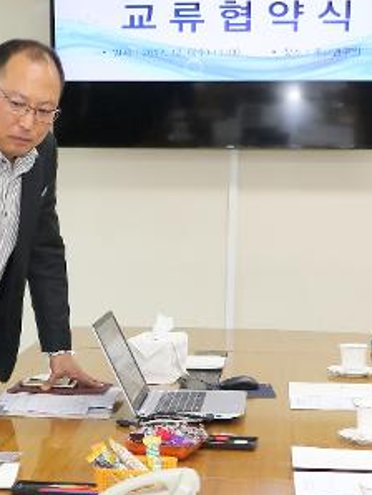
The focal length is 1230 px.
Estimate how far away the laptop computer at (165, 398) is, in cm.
287.5
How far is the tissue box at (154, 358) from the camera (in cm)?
328.7
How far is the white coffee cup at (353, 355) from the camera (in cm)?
344.6
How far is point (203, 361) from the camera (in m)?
3.533
